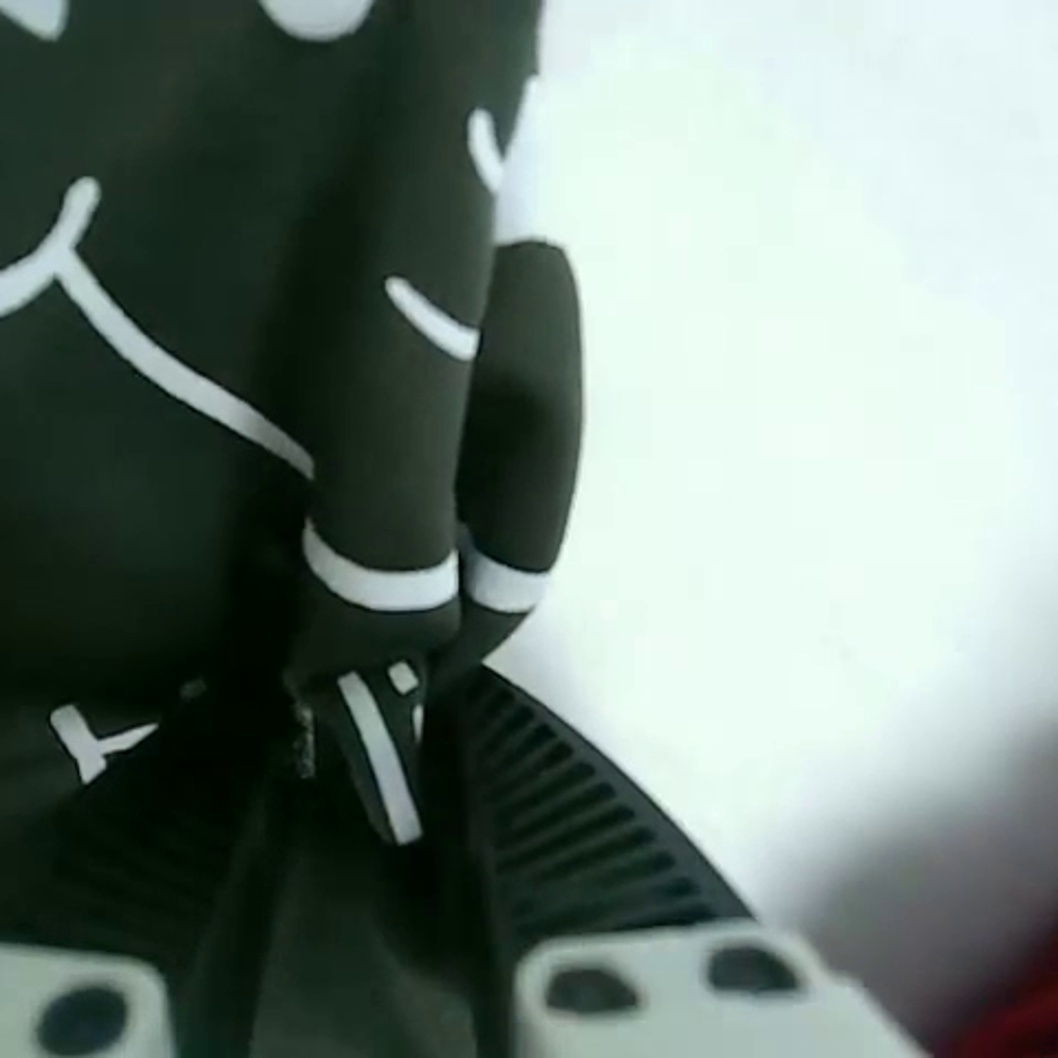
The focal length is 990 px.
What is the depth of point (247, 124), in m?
0.10
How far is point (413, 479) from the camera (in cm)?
10.4
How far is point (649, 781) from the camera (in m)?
0.13
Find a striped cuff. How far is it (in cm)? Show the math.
Position in the image: (371, 576)
Edges: (304, 558), (457, 591)
Apparent size = √((457 − 304)² + (591 − 558)²) = 157 px
True size ≈ 1.7 cm
Depth = focal length × true size / apparent size = 990 × 1.7 / 157 = 10.7 cm
